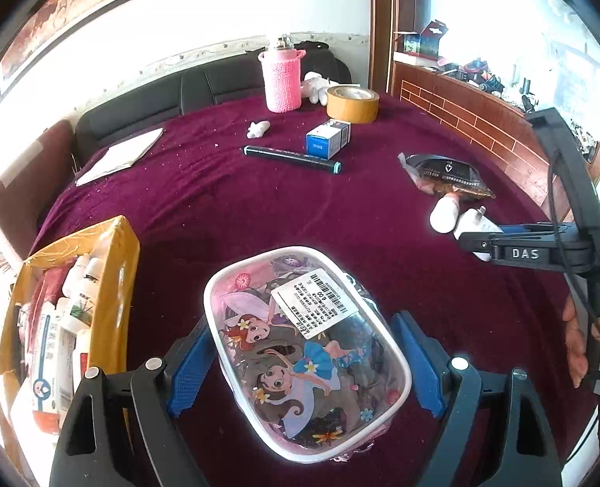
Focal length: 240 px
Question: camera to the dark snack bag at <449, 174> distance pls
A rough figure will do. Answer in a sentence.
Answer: The dark snack bag at <449, 174> lies at roughly 10 inches from the camera.

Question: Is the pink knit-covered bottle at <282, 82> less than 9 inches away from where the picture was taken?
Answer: No.

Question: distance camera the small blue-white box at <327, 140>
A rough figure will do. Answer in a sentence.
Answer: In this image, the depth of the small blue-white box at <327, 140> is roughly 12 inches.

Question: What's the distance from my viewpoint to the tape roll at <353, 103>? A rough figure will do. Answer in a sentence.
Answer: The distance between the lens and the tape roll at <353, 103> is 15 inches.

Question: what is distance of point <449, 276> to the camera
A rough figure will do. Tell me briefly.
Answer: The z-distance from the camera to point <449, 276> is 7 inches.

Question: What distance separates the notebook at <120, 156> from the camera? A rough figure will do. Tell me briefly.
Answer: The notebook at <120, 156> is at a depth of 16 inches.

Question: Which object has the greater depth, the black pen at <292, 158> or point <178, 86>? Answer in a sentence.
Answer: Given the black pen at <292, 158> and point <178, 86>, the farther one from the lens is point <178, 86>.

